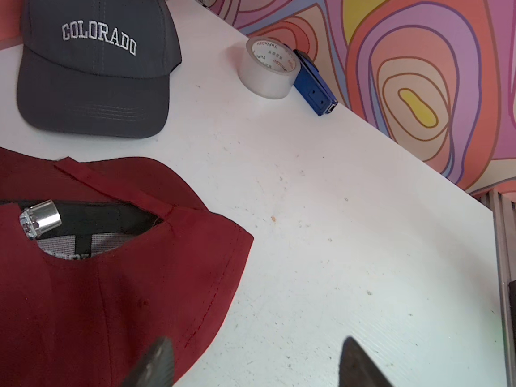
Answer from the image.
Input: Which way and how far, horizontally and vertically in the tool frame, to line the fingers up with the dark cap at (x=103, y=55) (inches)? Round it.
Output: It's 7 in to the left and 2 in up.
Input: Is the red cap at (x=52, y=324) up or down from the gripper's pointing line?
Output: In the end effector's frame, the vertical direction toward the red cap at (x=52, y=324) is down.
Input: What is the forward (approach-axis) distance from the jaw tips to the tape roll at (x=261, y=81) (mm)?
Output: About 437 mm along the axis.
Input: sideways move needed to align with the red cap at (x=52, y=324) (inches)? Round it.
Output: Maybe 5 in to the left.
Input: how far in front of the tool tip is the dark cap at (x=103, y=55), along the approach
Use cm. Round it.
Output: 34 cm ahead.
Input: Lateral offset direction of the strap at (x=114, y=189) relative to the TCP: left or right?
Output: My answer: left.
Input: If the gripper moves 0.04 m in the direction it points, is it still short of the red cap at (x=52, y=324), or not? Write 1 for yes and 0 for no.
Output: 1
